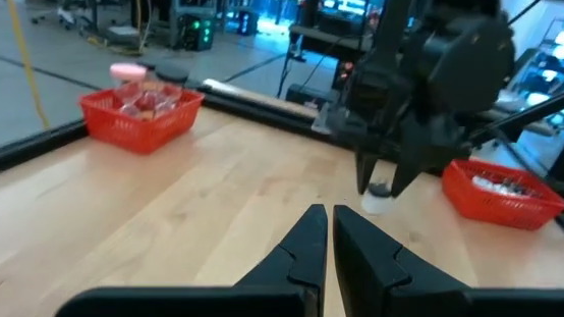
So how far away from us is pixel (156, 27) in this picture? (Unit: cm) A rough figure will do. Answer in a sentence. The depth of pixel (156, 27) is 435 cm.
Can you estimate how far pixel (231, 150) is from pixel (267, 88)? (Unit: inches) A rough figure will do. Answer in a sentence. As the crow flies, pixel (267, 88) to pixel (231, 150) is 128 in.
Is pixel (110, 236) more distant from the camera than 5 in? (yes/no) yes
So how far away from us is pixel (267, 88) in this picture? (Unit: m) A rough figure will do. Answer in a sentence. In camera coordinates, pixel (267, 88) has a depth of 3.67 m.
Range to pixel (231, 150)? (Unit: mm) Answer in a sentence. The depth of pixel (231, 150) is 518 mm.
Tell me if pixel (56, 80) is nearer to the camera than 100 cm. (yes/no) no
